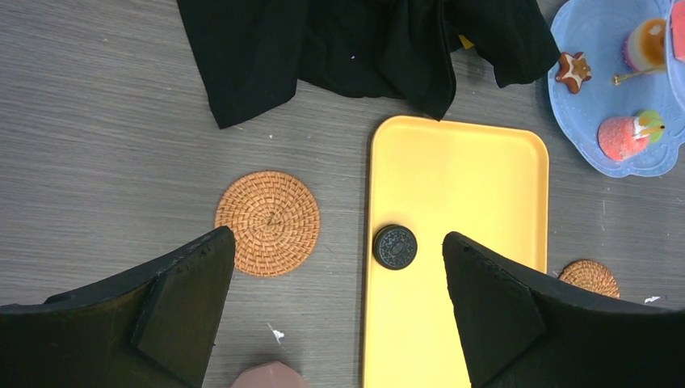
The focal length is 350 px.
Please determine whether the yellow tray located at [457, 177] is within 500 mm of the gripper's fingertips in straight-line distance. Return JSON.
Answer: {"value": true}
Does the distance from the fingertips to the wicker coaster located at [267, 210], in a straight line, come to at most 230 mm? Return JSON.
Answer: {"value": true}
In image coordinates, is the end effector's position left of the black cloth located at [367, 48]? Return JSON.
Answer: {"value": true}
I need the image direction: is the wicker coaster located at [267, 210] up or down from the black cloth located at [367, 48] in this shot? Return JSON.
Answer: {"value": "down"}
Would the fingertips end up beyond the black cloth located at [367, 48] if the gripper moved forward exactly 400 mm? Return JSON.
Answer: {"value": true}
